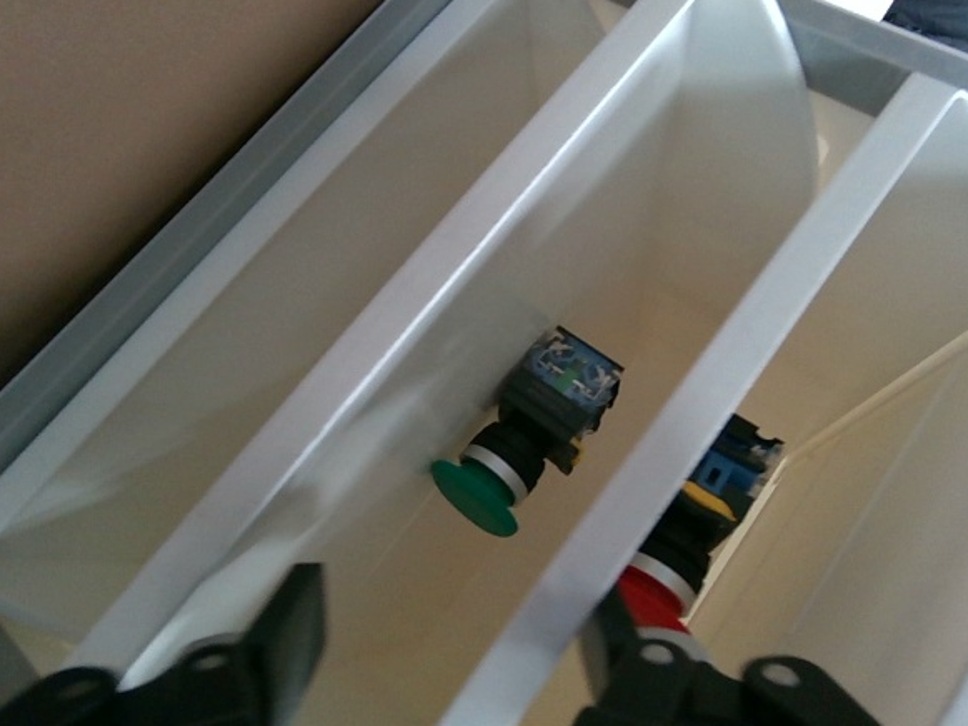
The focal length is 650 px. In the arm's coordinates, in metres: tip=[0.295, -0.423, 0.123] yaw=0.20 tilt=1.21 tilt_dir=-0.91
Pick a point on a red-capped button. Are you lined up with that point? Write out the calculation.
Red-capped button: at (655, 588)
Going straight down, the gripper lands at: (344, 495)
Error right in the image ≈ 0.043 m
Error up in the image ≈ -0.035 m
Image right, in the arm's axes = (cos(yaw), sin(yaw)) = (cos(0.20), sin(0.20)) = (0.980, 0.199)
Image up, in the arm's axes = (-sin(yaw), cos(yaw)) = (-0.199, 0.980)
Move = error right * image right + error up * image up = 0.043 * (0.980, 0.199) + (-0.035) * (-0.199, 0.980) = (0.049, -0.026) m
Target = tip + move = (0.295, -0.423) + (0.049, -0.026) = (0.344, -0.449) m
Distance to move = sqrt(0.049^2 + (-0.026)^2) = 0.055 m
Lined up (within 0.02 m)? 0.055 >= 0.02, so no
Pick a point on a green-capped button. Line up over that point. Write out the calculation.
Green-capped button: at (528, 438)
Going straight down, the gripper lands at: (344, 495)
Error right in the image ≈ 0.062 m
Error up in the image ≈ -0.055 m (measured parallel to the ground, though from here the point appears above the landing spot)
Image right, in the arm's axes = (cos(yaw), sin(yaw)) = (cos(0.20), sin(0.20)) = (0.980, 0.199)
Image up, in the arm's axes = (-sin(yaw), cos(yaw)) = (-0.199, 0.980)
Move = error right * image right + error up * image up = 0.062 * (0.980, 0.199) + (-0.055) * (-0.199, 0.980) = (0.072, -0.042) m
Target = tip + move = (0.295, -0.423) + (0.072, -0.042) = (0.367, -0.465) m
Distance to move = sqrt(0.072^2 + (-0.042)^2) = 0.083 m
Lined up before the move (within 0.02 m)? 0.083 >= 0.02, so no
